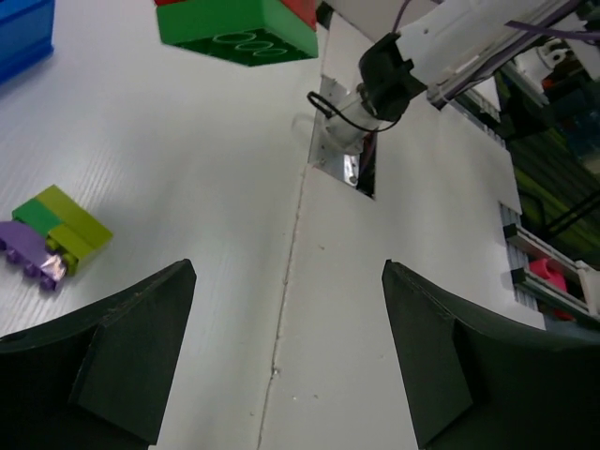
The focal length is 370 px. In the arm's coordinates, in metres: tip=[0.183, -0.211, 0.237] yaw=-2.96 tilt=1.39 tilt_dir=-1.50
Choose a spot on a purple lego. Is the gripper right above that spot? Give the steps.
Purple lego: pixel (23, 246)
Spot straight below the gripper: (159, 352)
Error right in the image ≈ -0.118 m
Error up in the image ≈ 0.063 m
Image right, in the arm's axes = (cos(yaw), sin(yaw)) = (cos(-2.96), sin(-2.96)) = (-0.984, -0.181)
Image up, in the arm's axes = (-sin(yaw), cos(yaw)) = (0.181, -0.984)
Move = error right × image right + error up × image up = -0.118 × (-0.984, -0.181) + 0.063 × (0.181, -0.984) = (0.128, -0.041) m
Target = tip + move = (0.183, -0.211) + (0.128, -0.041) = (0.311, -0.252) m
Distance to move = √(0.128² + (-0.041)²) = 0.134 m
Lined up (within 0.02 m)? 0.134 ≥ 0.02, so no
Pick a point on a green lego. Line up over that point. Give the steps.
Green lego: pixel (242, 32)
Spot straight below the gripper: (159, 352)
Error right in the image ≈ -0.049 m (measured parallel to the ground, though from here the point appears right of the landing spot)
Error up in the image ≈ 0.038 m
Image right, in the arm's axes = (cos(yaw), sin(yaw)) = (cos(-2.96), sin(-2.96)) = (-0.984, -0.181)
Image up, in the arm's axes = (-sin(yaw), cos(yaw)) = (0.181, -0.984)
Move = error right × image right + error up × image up = -0.049 × (-0.984, -0.181) + 0.038 × (0.181, -0.984) = (0.055, -0.029) m
Target = tip + move = (0.183, -0.211) + (0.055, -0.029) = (0.238, -0.240) m
Distance to move = √(0.055² + (-0.029)²) = 0.062 m
Lined up before the move (within 0.02 m)? 0.062 ≥ 0.02, so no
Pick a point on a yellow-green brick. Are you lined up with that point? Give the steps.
Yellow-green brick: pixel (73, 216)
Spot straight below the gripper: (159, 352)
Error right in the image ≈ -0.093 m
Error up in the image ≈ 0.096 m
Image right, in the arm's axes = (cos(yaw), sin(yaw)) = (cos(-2.96), sin(-2.96)) = (-0.984, -0.181)
Image up, in the arm's axes = (-sin(yaw), cos(yaw)) = (0.181, -0.984)
Move = error right × image right + error up × image up = -0.093 × (-0.984, -0.181) + 0.096 × (0.181, -0.984) = (0.109, -0.078) m
Target = tip + move = (0.183, -0.211) + (0.109, -0.078) = (0.292, -0.289) m
Distance to move = √(0.109² + (-0.078)²) = 0.134 m
Lined up (within 0.02 m)? 0.134 ≥ 0.02, so no
